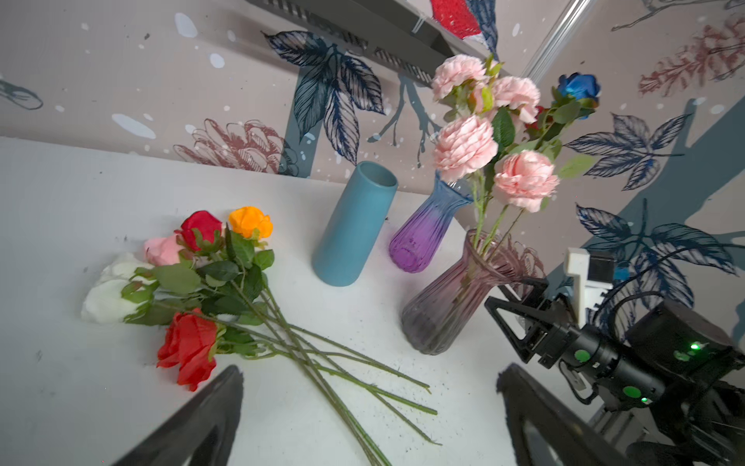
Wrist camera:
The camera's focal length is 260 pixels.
For the red rose @ column 192, row 332 to have a larger x coordinate than the pink vase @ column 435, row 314, which way must the x-axis increase across the image: right or left?
(A) right
(B) left
(B) left
If the pink vase were moved to exactly where the red rose @ column 192, row 332 is, would it look smaller in the photo?
(A) yes
(B) no
(B) no
To centre the big pink flower @ column 526, row 180 in the shot, which way should the camera pan, right or left?
(A) right
(B) left
(A) right
If the red rose @ column 192, row 332 tows the pink vase behind it, which way is the pair heading in the image, right or left?
(A) left
(B) right
(A) left
Taking the top-left corner as the origin, which would have the minimum y pixel coordinate, the pink vase or the big pink flower @ column 526, row 180?
(A) the pink vase
(B) the big pink flower
(B) the big pink flower
